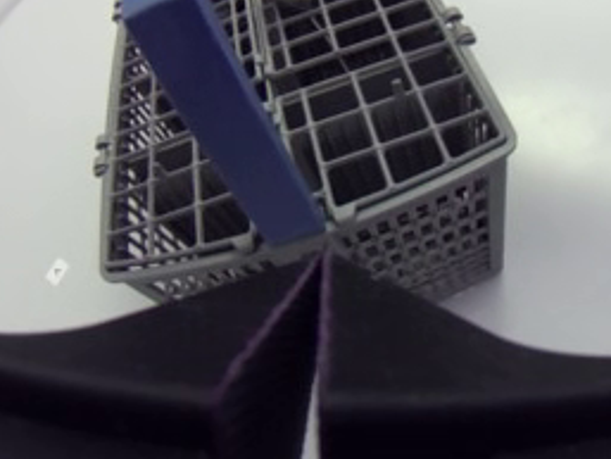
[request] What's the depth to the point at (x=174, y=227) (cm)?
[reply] 18.9 centimeters
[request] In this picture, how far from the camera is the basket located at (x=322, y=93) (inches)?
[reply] 7.4 inches
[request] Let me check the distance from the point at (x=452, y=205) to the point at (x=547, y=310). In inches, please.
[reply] 4.1 inches
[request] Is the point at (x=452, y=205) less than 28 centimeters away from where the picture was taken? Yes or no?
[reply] yes
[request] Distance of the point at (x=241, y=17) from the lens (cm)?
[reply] 22.1 centimeters
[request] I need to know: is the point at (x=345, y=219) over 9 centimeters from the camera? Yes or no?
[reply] yes
